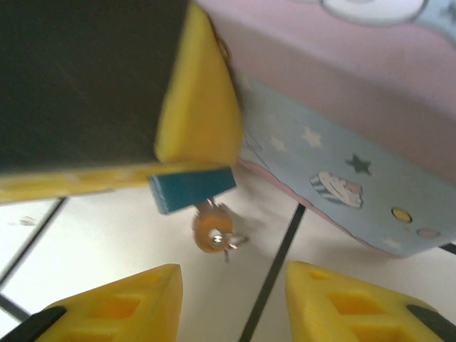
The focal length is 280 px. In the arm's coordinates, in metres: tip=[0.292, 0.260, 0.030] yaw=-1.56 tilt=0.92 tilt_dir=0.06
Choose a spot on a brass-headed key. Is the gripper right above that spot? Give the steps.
Brass-headed key: pixel (211, 228)
Going straight down, the gripper lands at: (237, 283)
Offset right in the picture ≈ -0.006 m
Offset up in the picture ≈ 0.014 m
Picture right, in the arm's axes = (cos(yaw), sin(yaw)) = (cos(-1.56), sin(-1.56)) = (0.011, -1.000)
Picture up, in the arm's axes = (-sin(yaw), cos(yaw)) = (1.000, 0.011)
Move = offset right · picture right + offset up · picture up = -0.006 · (0.011, -1.000) + 0.014 · (1.000, 0.011) = (0.014, 0.006) m
Target = tip + move = (0.292, 0.260) + (0.014, 0.006) = (0.306, 0.266) m
Length of the move = √(0.014² + 0.006²) = 0.015 m
Lined up (within 0.02 m)? 0.015 < 0.02, so yes
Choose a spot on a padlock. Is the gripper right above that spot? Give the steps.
Padlock: pixel (190, 188)
Going straight down, the gripper lands at: (237, 283)
Offset right in the picture ≈ -0.010 m
Offset up in the picture ≈ 0.021 m
Picture right, in the arm's axes = (cos(yaw), sin(yaw)) = (cos(-1.56), sin(-1.56)) = (0.011, -1.000)
Picture up, in the arm's axes = (-sin(yaw), cos(yaw)) = (1.000, 0.011)
Move = offset right · picture right + offset up · picture up = -0.010 · (0.011, -1.000) + 0.021 · (1.000, 0.011) = (0.021, 0.010) m
Target = tip + move = (0.292, 0.260) + (0.021, 0.010) = (0.313, 0.270) m
Length of the move = √(0.021² + 0.010²) = 0.023 m
Lined up (within 0.02 m)? 0.023 ≥ 0.02, so no
